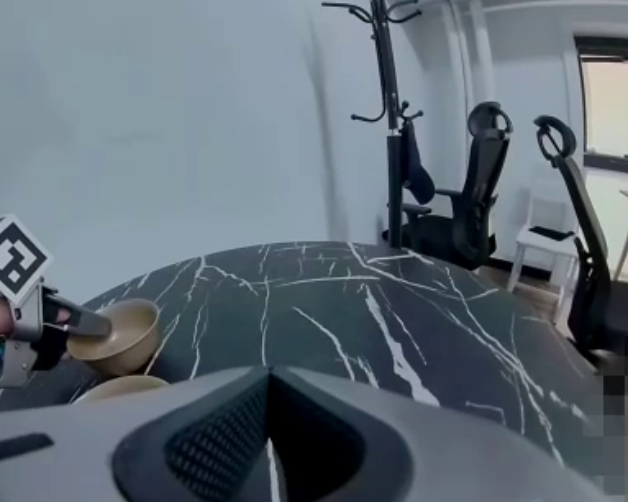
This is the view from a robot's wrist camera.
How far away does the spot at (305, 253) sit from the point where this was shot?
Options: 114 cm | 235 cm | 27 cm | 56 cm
56 cm
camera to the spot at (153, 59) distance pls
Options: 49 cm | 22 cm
49 cm
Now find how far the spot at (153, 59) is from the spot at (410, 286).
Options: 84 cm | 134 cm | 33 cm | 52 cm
84 cm
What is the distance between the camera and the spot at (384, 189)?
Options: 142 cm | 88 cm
142 cm
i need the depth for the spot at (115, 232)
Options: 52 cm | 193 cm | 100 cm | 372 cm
52 cm
